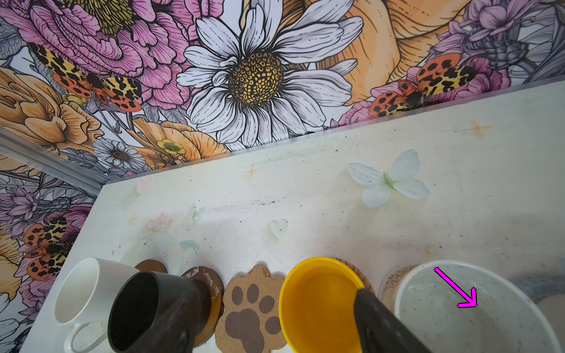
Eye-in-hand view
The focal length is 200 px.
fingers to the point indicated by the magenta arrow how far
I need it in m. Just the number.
0.228
